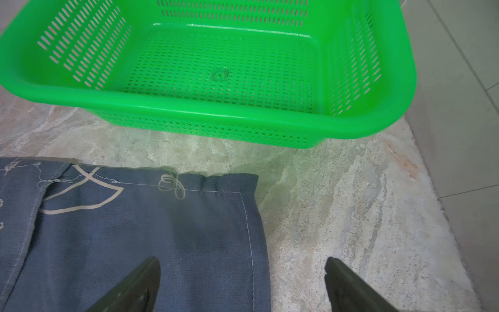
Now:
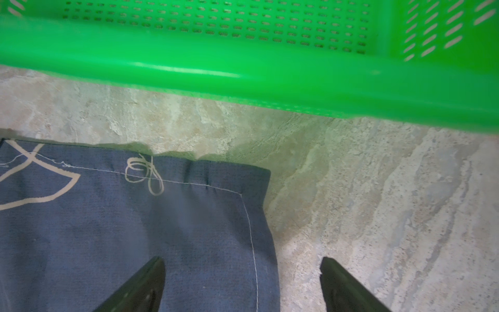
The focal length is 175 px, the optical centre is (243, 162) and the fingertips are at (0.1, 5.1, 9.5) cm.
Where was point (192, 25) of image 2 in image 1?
[207, 97]
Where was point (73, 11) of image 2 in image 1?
[131, 88]
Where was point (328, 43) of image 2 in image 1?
[289, 107]
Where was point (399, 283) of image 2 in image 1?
[353, 258]
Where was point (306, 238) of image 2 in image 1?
[286, 228]
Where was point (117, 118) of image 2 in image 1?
[154, 151]
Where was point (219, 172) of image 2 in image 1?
[225, 180]
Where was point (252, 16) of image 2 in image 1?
[244, 93]
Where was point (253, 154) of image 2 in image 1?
[247, 172]
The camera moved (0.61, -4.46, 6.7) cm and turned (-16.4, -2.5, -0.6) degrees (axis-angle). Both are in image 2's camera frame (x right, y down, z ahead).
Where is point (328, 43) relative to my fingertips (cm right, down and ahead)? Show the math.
Same point in image 1: (289, 107)
Lens distortion: small
Without the rotation = (289, 107) rotated by (16.4, 2.5, 0.6) degrees = (306, 44)
Disparity in x = 306 - 328 = -22 px
Pixels from centre = 306 - 243 = 63 px
Depth = (focal length * move right - pixels from centre * move ahead) / disparity = (175 * 0.61 - 63 * 6.7) / (-22) = (106.75 - 422.1) / (-22) = -315.35 / (-22) = 14.3 cm
Right of the camera ≈ 7.0 cm
Down from the camera ≈ -9.1 cm
Offset = (right, down, depth) - fingertips = (7.0, -9.1, 14.3) - (0.1, 5.1, 9.5) = (6.9, -14.2, 4.8) cm
Between the fingers? no
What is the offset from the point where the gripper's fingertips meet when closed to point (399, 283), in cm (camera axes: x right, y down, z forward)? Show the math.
Same point in image 1: (353, 258)
Lens distortion: small
Without the rotation = (353, 258) rotated by (16.4, 2.5, 0.6) degrees = (351, 203)
Disparity in y = 203 - 283 = -80 px
Pixels from centre = 203 - 162 = 41 px
Depth = (focal length * move down - pixels from centre * move ahead) / disparity = (175 * (-4.46) - 41 * 6.7) / (-80) = (-780.5 - 274.7) / (-80) = -1055.2 / (-80) = 13.2 cm
Right of the camera ≈ 11.8 cm
Down from the camera ≈ 8.5 cm
Offset = (right, down, depth) - fingertips = (11.8, 8.5, 13.2) - (0.1, 5.1, 9.5) = (11.7, 3.4, 3.7) cm
Between the fingers? no
